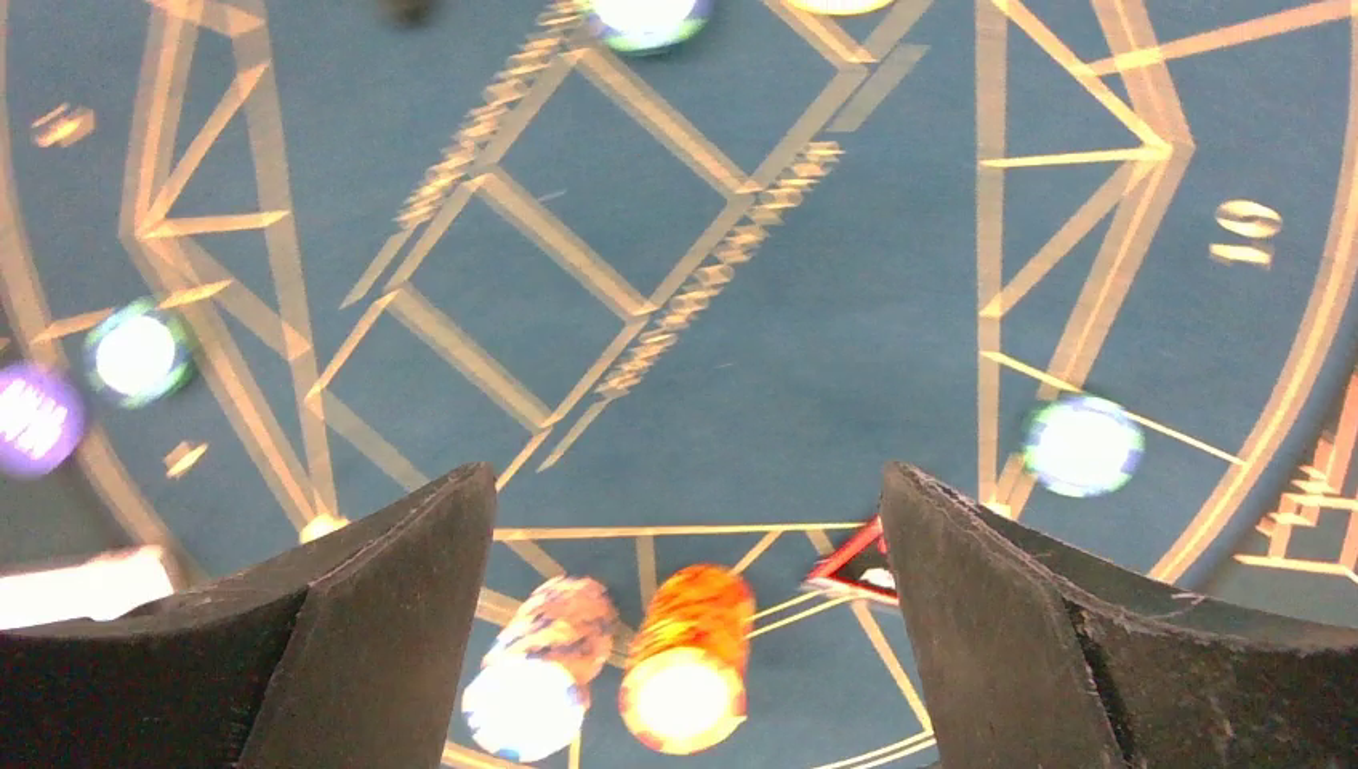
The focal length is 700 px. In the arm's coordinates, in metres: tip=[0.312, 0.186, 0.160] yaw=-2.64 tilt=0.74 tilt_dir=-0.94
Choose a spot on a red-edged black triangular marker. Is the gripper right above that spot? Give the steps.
Red-edged black triangular marker: pixel (851, 572)
Spot straight below the gripper: (726, 427)
Error right in the image ≈ 0.053 m
Error up in the image ≈ -0.060 m
Image right, in the arm's axes = (cos(yaw), sin(yaw)) = (cos(-2.64), sin(-2.64)) = (-0.877, -0.481)
Image up, in the arm's axes = (-sin(yaw), cos(yaw)) = (0.481, -0.877)
Move = error right × image right + error up × image up = 0.053 × (-0.877, -0.481) + (-0.060) × (0.481, -0.877) = (-0.075, 0.027) m
Target = tip + move = (0.312, 0.186) + (-0.075, 0.027) = (0.237, 0.213) m
Distance to move = √((-0.075)² + 0.027²) = 0.080 m
Lined up (within 0.02 m)? 0.080 ≥ 0.02, so no
